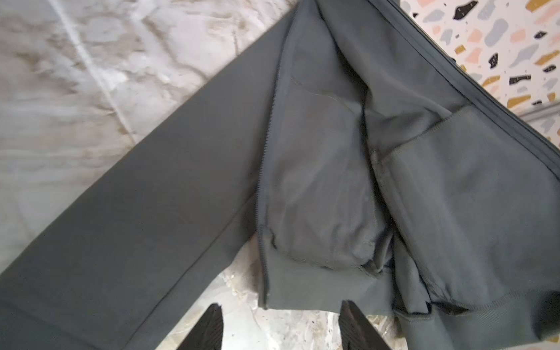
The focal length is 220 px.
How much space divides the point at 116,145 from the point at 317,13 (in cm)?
30.3

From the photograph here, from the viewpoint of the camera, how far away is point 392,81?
282mm

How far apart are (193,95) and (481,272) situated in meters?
0.37

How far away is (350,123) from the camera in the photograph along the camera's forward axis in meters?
0.32

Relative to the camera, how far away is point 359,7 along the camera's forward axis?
30.9 centimetres

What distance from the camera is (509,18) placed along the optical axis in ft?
1.65

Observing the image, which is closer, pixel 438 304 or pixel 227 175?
pixel 227 175

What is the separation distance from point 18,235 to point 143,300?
0.285ft

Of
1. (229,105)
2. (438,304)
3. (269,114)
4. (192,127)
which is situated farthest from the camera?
(438,304)

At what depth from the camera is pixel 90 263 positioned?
0.15 meters

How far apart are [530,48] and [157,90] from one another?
2.623 feet

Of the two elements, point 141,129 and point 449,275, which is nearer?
point 141,129

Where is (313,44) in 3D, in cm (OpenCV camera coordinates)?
(4.6, -16.6, 31.8)

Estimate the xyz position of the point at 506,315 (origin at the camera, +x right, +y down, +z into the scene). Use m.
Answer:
(0.261, 0.152, 0.247)

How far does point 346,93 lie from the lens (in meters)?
0.32

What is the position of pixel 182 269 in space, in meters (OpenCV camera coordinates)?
(-0.082, 0.074, 0.183)

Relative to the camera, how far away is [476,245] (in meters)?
0.26

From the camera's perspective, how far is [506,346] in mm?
256

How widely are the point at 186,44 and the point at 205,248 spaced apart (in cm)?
18.9

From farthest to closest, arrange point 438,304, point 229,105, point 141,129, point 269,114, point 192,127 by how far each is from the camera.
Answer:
point 438,304 > point 269,114 > point 229,105 > point 192,127 > point 141,129

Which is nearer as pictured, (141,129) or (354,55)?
(141,129)

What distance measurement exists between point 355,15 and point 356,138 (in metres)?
0.15

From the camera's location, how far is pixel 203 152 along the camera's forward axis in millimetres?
216
